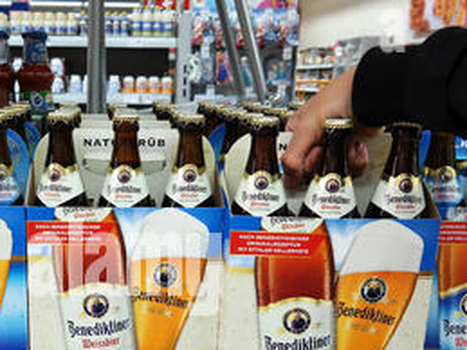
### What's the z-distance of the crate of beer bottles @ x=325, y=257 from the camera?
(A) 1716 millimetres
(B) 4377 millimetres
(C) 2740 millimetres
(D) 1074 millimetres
D

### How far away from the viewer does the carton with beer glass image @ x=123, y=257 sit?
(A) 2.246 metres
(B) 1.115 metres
B

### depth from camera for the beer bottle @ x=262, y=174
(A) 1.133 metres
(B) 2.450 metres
A

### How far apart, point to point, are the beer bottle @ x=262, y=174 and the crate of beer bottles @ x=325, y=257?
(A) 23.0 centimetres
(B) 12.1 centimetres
B

